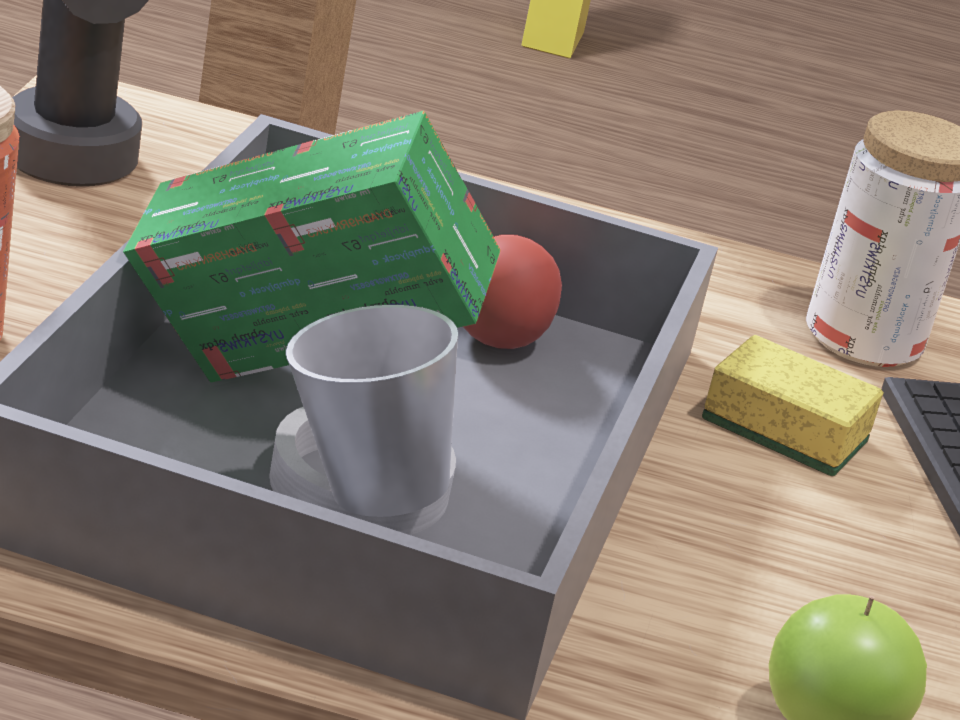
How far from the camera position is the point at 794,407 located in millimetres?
1283

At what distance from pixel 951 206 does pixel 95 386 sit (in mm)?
531

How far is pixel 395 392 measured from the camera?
3.492 feet

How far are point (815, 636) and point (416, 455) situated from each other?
21.2 centimetres

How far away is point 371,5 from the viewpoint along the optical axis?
4055 millimetres

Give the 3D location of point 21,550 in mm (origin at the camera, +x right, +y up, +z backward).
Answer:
(-225, -93, -1086)

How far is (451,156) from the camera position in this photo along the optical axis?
3.553 metres

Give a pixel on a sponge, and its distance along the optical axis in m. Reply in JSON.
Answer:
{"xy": [792, 404], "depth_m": 1.283}

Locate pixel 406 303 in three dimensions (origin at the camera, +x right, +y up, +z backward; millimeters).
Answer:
(-39, 30, -1177)

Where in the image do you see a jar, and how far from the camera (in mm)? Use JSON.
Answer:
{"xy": [890, 241], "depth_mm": 1367}

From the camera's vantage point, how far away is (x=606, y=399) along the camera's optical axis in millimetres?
1313

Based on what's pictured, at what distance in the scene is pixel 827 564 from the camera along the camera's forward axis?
1.208m

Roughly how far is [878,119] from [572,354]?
0.242m

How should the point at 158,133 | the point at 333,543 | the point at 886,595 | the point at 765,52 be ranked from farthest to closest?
the point at 765,52 > the point at 158,133 > the point at 886,595 > the point at 333,543

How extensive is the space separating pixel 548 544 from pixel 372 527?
168 mm

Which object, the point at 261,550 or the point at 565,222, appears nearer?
the point at 261,550

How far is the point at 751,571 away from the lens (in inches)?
46.80

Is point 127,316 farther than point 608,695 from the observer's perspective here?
Yes

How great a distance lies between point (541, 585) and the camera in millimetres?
1013
